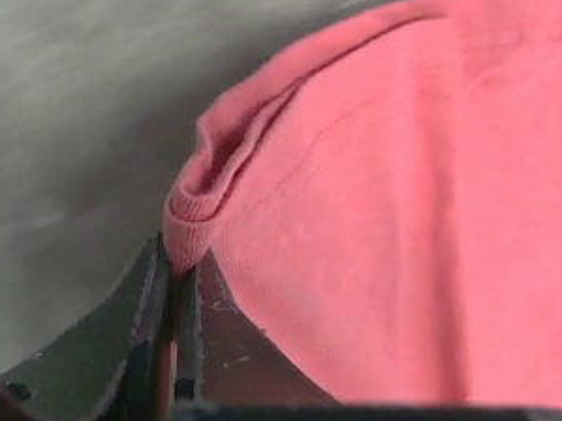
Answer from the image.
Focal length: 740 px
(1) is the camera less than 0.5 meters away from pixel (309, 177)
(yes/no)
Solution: Yes.
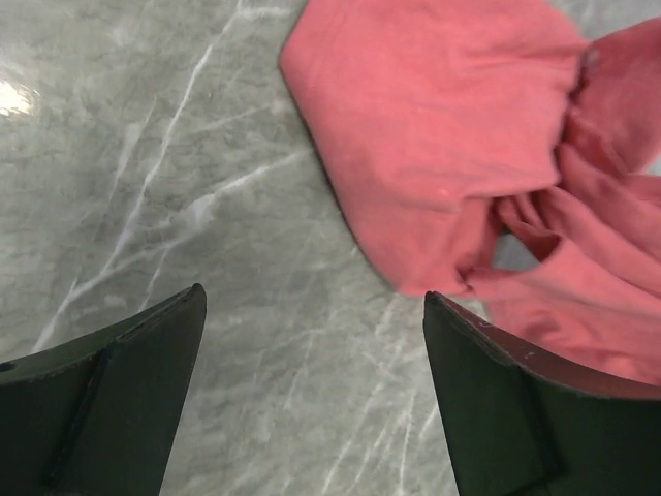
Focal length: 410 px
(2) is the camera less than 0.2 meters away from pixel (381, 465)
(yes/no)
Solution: No.
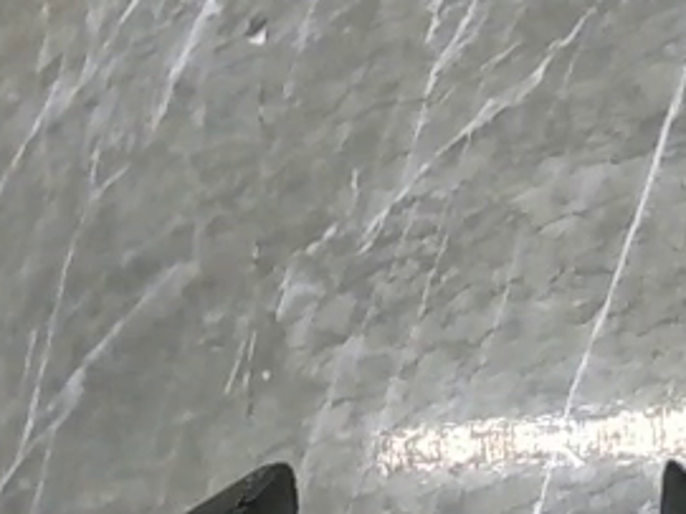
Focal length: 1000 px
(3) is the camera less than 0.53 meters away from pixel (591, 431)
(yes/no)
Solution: Yes.
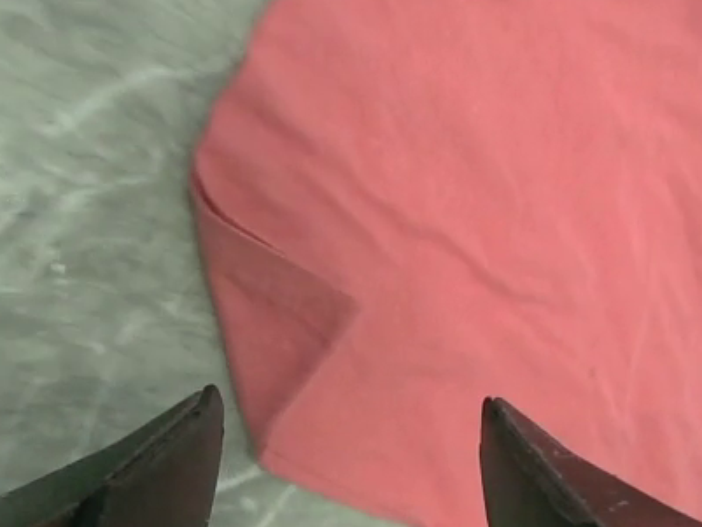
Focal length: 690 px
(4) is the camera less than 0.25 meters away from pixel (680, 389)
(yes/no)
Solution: No.
